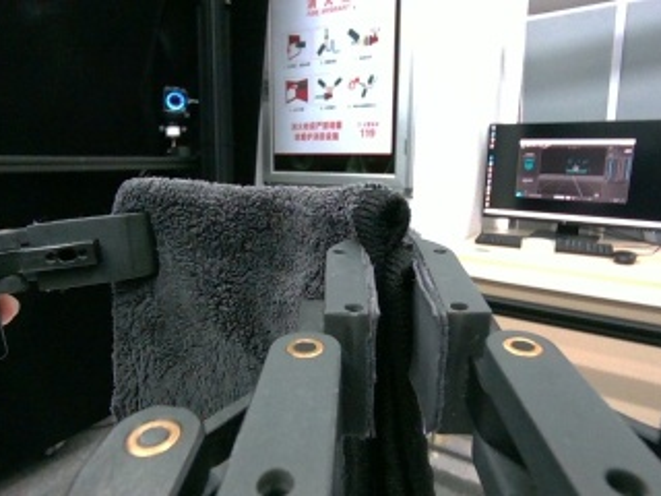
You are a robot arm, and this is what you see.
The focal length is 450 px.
For this image, determine the depth of the towel at pixel (x=219, y=288). Report lengths in millimetres. No need to be exact. Spell it out.
=> one hundred sixty-one millimetres
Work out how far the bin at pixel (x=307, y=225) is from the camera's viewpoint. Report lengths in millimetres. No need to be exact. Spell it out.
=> not in this picture
